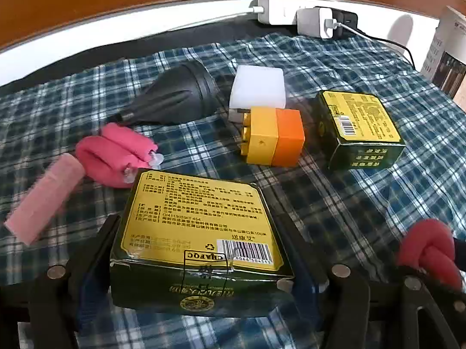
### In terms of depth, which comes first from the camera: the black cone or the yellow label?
yellow label

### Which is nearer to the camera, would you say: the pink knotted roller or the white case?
pink knotted roller

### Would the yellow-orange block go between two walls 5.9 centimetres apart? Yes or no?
yes

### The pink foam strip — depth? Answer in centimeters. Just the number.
15

